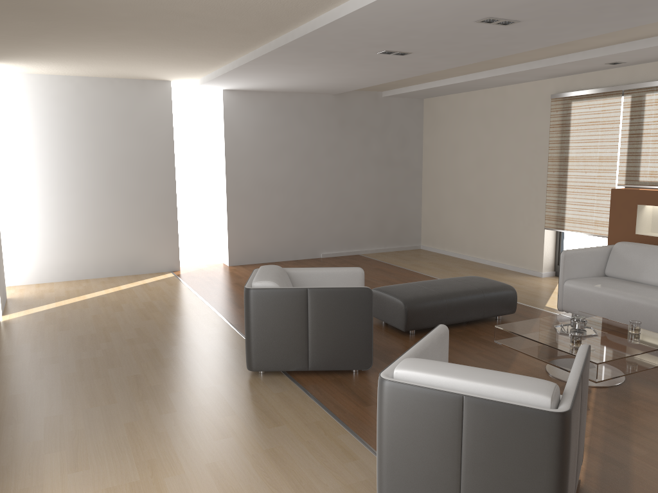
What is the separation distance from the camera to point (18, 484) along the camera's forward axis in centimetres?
276

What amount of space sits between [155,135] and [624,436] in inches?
255

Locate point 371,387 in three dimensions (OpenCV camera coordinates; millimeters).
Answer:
(293, 967, 3906)

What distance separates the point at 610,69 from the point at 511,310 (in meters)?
3.04

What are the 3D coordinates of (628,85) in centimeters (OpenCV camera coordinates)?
(320, -173, 610)

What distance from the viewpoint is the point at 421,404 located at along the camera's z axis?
7.43 feet

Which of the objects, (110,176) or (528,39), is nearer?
(528,39)

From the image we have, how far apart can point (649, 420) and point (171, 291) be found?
5.08m

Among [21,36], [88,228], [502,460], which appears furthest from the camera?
[88,228]

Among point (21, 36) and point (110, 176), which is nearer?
point (21, 36)

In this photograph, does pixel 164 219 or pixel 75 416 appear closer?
pixel 75 416

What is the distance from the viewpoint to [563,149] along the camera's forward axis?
6936 millimetres

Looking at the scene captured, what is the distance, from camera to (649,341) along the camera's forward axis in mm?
3895

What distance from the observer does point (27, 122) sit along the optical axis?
22.8 ft

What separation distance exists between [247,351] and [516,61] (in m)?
4.42

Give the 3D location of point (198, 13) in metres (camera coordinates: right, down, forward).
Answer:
(-0.93, -1.68, 4.09)

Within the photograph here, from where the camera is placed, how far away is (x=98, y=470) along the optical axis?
2.89 meters

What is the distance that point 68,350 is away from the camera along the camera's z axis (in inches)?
186

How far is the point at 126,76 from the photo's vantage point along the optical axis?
7.16 metres

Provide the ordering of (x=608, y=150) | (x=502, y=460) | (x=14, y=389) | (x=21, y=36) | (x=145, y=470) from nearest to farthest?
(x=502, y=460), (x=145, y=470), (x=14, y=389), (x=21, y=36), (x=608, y=150)

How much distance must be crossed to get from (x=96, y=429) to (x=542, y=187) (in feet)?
19.7

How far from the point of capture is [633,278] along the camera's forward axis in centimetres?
544

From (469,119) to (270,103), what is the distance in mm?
2949
